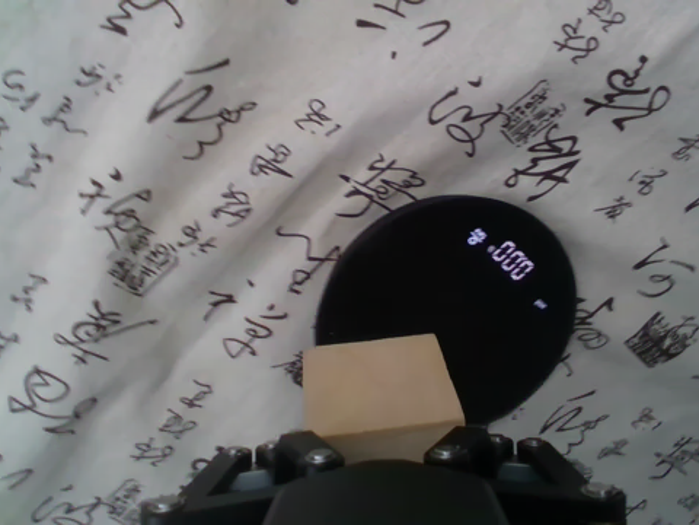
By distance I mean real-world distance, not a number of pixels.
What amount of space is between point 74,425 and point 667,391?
34.6 centimetres

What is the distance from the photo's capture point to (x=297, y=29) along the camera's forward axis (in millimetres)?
295

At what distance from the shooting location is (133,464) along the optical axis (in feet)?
1.22

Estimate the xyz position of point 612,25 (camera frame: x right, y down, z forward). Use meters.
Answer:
(0.123, -0.111, 0.302)

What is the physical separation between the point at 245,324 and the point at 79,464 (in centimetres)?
11.6

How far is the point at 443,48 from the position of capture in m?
0.30

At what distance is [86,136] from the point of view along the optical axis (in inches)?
11.82

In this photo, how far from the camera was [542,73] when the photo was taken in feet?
1.01

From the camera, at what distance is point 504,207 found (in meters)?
0.32

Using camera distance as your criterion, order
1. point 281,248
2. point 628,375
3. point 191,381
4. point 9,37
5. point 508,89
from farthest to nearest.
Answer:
1. point 628,375
2. point 191,381
3. point 281,248
4. point 508,89
5. point 9,37

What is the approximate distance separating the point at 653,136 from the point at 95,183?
27.5 centimetres

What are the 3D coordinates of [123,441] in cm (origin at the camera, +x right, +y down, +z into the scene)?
(-12.0, 9.5, 36.4)

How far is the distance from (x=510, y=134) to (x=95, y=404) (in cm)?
25.0

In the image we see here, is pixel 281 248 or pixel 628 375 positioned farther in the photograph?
pixel 628 375

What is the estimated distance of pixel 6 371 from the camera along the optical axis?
0.34m

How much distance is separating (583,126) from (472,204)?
7.1cm

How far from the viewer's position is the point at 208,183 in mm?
312

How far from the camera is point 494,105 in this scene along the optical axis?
0.31 metres

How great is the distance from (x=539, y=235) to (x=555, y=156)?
0.138ft

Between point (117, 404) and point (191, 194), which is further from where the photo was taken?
point (117, 404)

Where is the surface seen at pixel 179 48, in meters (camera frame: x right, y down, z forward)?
(-0.073, -0.092, 0.289)

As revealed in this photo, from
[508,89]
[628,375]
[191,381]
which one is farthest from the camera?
[628,375]

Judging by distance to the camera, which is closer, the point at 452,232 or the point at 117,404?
the point at 452,232
